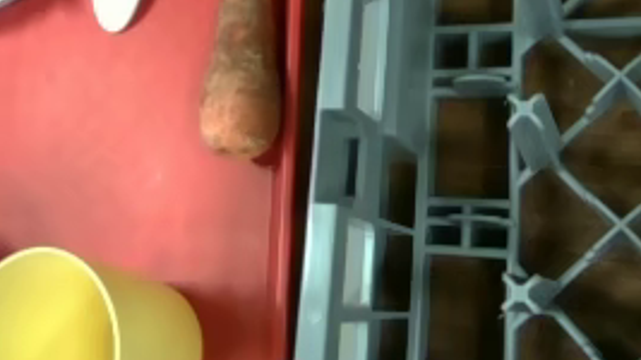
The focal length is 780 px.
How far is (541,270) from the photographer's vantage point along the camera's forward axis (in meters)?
0.31

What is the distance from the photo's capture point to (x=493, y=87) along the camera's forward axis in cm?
30.8

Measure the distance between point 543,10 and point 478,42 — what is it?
1.55 inches

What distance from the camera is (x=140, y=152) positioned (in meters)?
0.38

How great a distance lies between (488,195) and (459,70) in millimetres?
52

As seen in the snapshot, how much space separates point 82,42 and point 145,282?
0.466 ft

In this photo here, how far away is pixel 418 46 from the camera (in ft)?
1.01

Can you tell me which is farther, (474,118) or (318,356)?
(474,118)

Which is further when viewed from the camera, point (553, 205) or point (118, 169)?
point (118, 169)

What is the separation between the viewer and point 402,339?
0.31m

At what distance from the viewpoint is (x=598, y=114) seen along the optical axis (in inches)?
11.83

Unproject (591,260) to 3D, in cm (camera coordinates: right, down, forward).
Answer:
(9.8, 2.8, 29.5)

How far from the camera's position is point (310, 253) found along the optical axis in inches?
9.43

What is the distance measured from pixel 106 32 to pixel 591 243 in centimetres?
25.6

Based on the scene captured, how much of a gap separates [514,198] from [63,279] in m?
0.19

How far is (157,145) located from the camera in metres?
0.38

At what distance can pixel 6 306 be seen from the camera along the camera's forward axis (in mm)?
332

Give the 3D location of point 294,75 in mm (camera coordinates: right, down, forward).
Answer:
(-12, -47, 343)

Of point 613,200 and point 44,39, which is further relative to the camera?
point 44,39

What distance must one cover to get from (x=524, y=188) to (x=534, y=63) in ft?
0.17

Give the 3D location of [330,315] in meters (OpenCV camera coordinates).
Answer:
(0.002, 0.040, 0.238)

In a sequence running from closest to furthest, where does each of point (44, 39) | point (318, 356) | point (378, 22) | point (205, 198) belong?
point (318, 356) < point (378, 22) < point (205, 198) < point (44, 39)

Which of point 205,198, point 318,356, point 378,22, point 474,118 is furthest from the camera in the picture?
point 205,198
